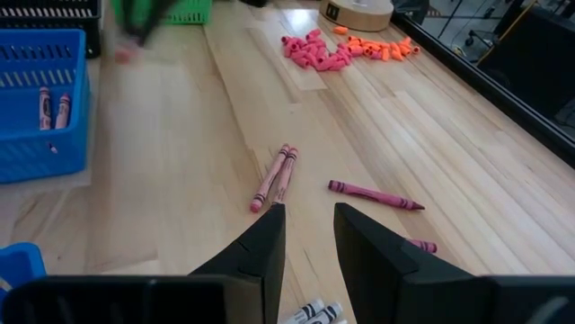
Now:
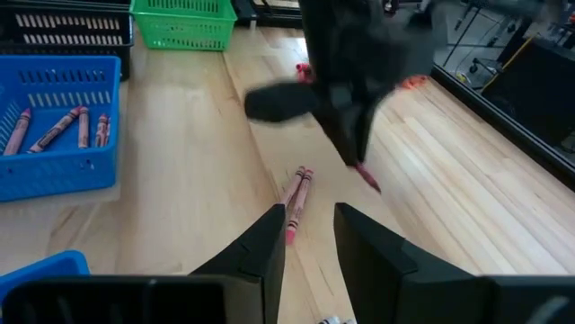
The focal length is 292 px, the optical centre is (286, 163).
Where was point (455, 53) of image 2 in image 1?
[449, 25]
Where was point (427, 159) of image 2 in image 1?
[417, 134]
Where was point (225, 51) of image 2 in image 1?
[206, 24]
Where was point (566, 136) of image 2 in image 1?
[560, 108]
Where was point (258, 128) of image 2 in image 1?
[240, 105]
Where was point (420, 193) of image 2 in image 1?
[410, 169]
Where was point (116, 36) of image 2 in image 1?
[84, 8]
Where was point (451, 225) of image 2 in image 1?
[441, 201]
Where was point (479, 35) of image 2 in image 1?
[475, 6]
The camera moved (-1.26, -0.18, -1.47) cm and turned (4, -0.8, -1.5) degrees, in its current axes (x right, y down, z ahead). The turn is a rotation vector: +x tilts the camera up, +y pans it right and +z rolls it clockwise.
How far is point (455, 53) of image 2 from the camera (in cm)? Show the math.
Match in image 1: (449, 25)
Lens distortion: small
Corrected for the turn = (449, 25) rotated by (-4, 0.8, 1.5) degrees = (453, 52)
Shift in x = 453 - 455 = -2 px, too small to triangulate
Estimated depth ≈ 320.1 cm
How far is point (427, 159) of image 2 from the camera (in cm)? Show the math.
Match in image 1: (417, 134)
Lens distortion: small
Corrected for the turn = (417, 134) rotated by (-4, 0.8, 1.5) degrees = (422, 158)
Shift in x = 422 - 427 = -5 px, too small to triangulate
Estimated depth ≈ 37.1 cm
